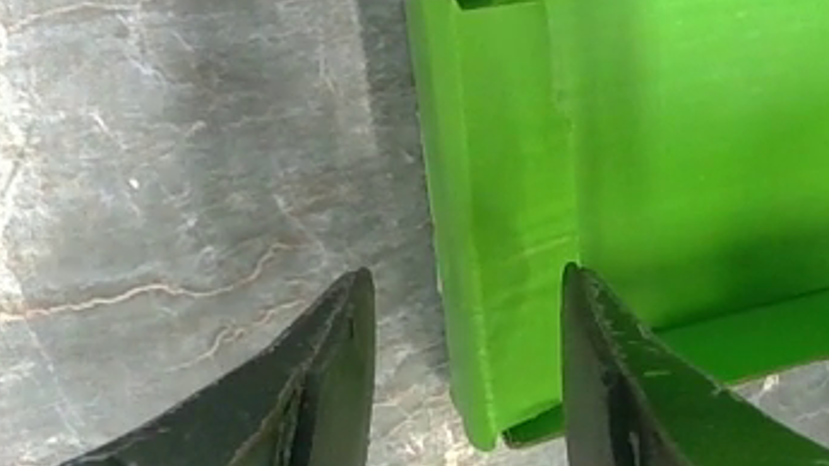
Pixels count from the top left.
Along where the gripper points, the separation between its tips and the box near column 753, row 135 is 5.3 cm.
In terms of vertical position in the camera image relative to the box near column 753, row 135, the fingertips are further down.
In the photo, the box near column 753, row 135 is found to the right of the gripper.
